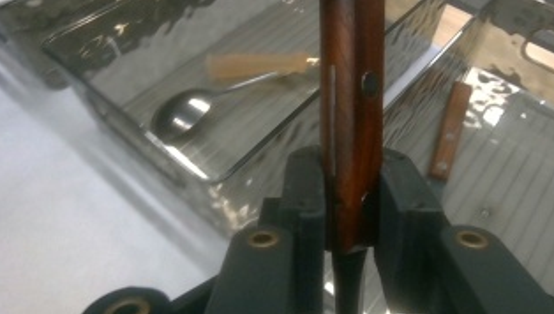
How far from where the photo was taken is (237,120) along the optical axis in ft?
0.97

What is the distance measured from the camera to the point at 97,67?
27.5 cm

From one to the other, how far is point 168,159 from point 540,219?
0.24m

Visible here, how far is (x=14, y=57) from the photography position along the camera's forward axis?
325 mm

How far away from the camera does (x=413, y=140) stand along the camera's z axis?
28.0 centimetres

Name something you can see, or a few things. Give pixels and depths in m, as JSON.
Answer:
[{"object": "spoon", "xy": [194, 106], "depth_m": 0.298}, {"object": "wooden-handled utensil", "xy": [350, 73], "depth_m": 0.073}]

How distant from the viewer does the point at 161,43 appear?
0.30 m

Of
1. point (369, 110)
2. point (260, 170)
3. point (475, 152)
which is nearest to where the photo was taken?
point (369, 110)

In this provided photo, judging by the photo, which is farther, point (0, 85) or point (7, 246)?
point (0, 85)

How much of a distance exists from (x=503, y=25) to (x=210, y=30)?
240mm

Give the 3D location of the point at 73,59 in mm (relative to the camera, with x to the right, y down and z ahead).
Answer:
(-130, -63, 258)

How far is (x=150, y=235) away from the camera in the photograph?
0.819 feet

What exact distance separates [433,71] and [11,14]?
279mm

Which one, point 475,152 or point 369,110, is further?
point 475,152

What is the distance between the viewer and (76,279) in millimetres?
236

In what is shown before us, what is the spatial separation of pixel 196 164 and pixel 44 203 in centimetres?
10.0

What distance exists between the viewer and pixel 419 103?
24.8cm

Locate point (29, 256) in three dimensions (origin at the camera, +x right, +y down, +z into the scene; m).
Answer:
(-0.149, 0.060, 0.246)
